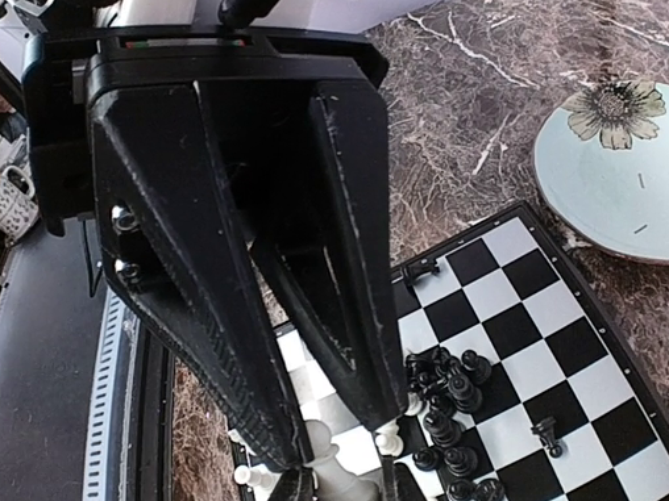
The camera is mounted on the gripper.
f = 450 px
I need to know: is point (x=582, y=370) nearer the camera than point (x=325, y=414) is? Reply YES or NO. YES.
Camera distance of point (x=665, y=116)? 31.4 cm.
From the camera, how far is point (x=482, y=451)? 24.1 cm.
So how far is point (x=482, y=451) from point (x=241, y=268)? 22.5 cm.
Which has the larger distance to the camera, point (x=386, y=186) or point (x=486, y=226)? Point (x=486, y=226).
Estimate depth: point (x=241, y=268). 8.0 cm.
how far is point (x=486, y=226) from point (x=582, y=370) in real life 13.3 cm.
